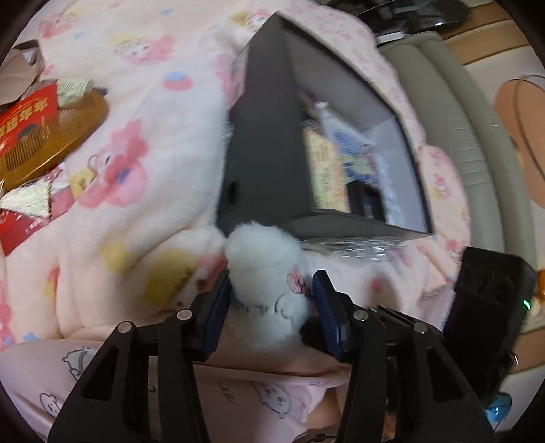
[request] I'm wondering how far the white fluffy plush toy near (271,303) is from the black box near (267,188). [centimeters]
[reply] about 6.4 cm
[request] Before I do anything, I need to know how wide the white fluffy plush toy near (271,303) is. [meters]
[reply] about 0.042 m
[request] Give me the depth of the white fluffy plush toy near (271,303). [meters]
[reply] about 0.104 m
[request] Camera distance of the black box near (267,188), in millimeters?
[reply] about 120 mm
